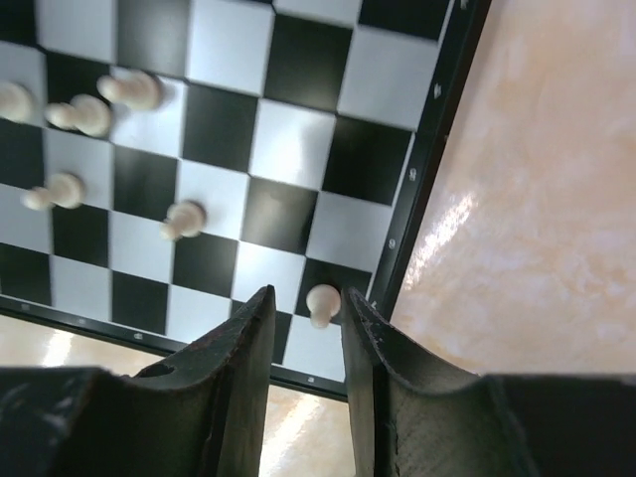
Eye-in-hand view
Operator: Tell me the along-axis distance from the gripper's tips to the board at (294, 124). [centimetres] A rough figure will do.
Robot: 6 centimetres
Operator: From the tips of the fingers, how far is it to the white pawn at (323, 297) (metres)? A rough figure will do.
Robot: 0.03 metres
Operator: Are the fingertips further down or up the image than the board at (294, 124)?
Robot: down
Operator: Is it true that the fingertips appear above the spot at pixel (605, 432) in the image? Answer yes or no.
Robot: yes
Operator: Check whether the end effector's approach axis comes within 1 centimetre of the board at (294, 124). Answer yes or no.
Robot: no
